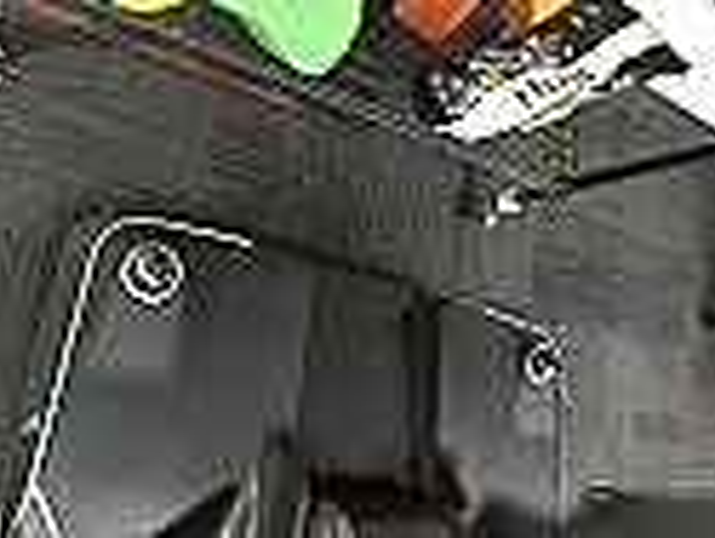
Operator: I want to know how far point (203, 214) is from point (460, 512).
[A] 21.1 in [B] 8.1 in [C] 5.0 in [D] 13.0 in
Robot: A
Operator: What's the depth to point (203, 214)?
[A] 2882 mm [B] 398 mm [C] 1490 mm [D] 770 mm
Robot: D
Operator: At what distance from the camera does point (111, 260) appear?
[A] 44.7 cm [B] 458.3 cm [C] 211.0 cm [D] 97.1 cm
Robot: A
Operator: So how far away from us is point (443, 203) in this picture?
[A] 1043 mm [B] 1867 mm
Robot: A
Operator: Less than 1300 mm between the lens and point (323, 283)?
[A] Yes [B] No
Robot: A
